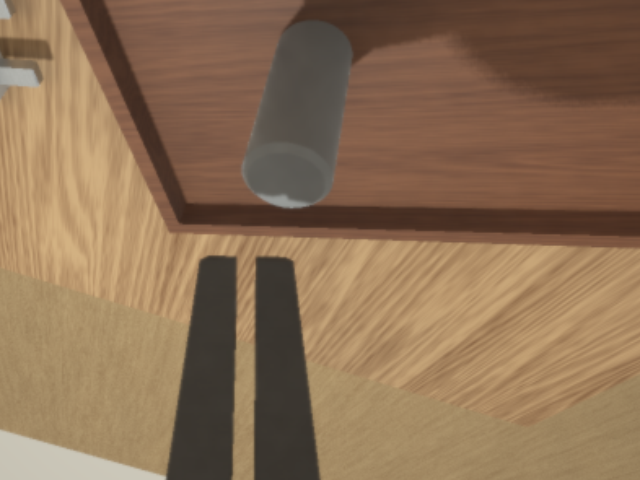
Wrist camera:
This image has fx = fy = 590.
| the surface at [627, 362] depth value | 260 millimeters |
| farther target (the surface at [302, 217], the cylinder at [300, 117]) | The surface at [302, 217] |
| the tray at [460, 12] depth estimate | 141 millimeters |
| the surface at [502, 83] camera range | 155 millimeters |
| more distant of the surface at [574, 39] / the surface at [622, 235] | The surface at [622, 235] |
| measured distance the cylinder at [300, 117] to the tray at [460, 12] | 50 millimeters |
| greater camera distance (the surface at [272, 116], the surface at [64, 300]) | The surface at [64, 300] |
